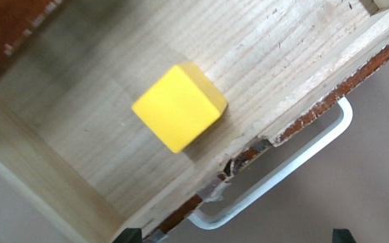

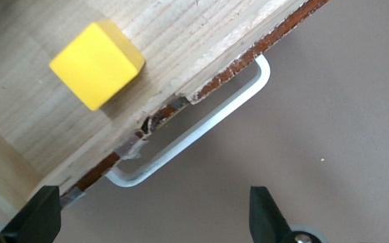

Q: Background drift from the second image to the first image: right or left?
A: right
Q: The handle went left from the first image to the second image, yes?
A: yes
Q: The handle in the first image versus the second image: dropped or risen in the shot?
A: dropped
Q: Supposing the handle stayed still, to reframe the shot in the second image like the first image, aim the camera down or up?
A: up
